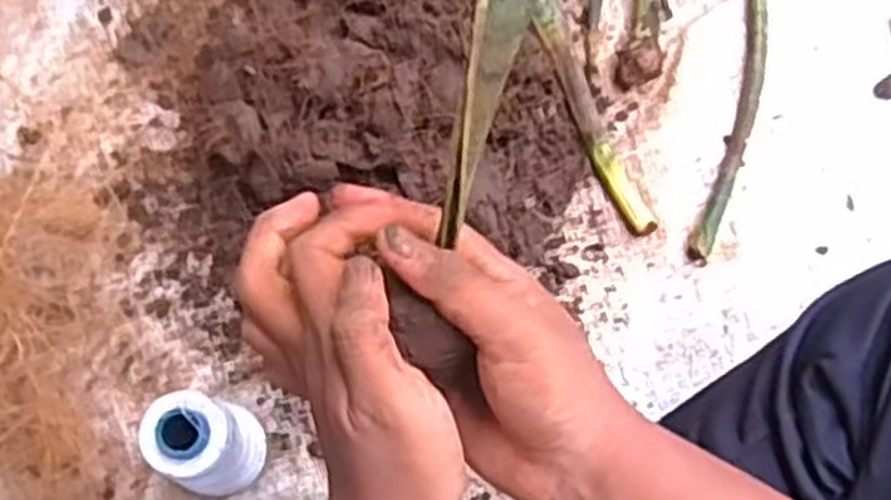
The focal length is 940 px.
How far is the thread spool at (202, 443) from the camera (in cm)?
52.6
